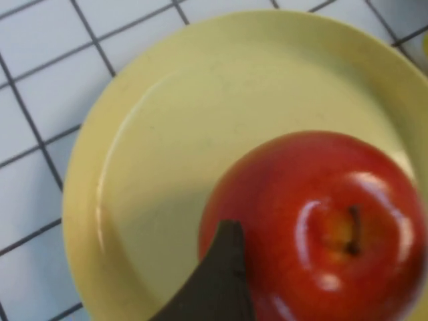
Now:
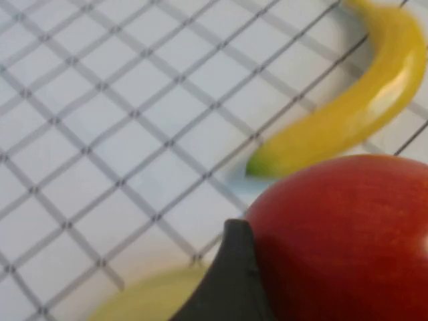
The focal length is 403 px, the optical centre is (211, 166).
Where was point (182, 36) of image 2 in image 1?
out of view
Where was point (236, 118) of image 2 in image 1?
out of view
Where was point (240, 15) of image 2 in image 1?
out of view
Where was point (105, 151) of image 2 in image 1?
out of view
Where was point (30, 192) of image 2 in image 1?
out of view
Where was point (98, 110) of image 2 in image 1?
out of view
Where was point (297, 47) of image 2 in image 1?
out of view
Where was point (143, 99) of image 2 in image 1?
out of view
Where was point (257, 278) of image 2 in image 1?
on the gripper
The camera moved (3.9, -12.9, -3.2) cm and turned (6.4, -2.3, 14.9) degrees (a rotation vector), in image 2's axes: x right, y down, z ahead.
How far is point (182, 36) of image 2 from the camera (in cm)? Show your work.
Match in image 1: out of view, so can't triangulate
Depth by eye ≈ 33.7 cm
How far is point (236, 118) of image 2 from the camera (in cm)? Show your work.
Match in image 1: out of view, so can't triangulate
Depth by eye ≈ 30.1 cm
